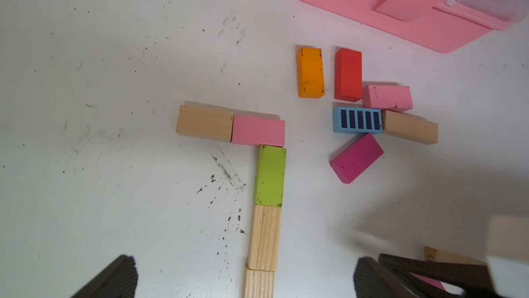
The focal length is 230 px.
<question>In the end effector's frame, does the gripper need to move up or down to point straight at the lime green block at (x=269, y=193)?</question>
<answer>down</answer>
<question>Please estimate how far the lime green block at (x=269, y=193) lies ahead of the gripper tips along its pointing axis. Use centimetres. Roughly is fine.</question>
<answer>13</answer>
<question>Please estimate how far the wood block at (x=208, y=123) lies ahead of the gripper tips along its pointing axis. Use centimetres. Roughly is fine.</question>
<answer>16</answer>
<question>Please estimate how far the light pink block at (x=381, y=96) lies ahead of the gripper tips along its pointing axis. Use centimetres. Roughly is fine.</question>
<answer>21</answer>
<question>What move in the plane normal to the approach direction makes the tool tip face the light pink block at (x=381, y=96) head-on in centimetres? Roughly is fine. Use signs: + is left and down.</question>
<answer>-17, 0</answer>
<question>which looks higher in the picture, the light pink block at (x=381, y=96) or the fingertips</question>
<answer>the light pink block at (x=381, y=96)</answer>
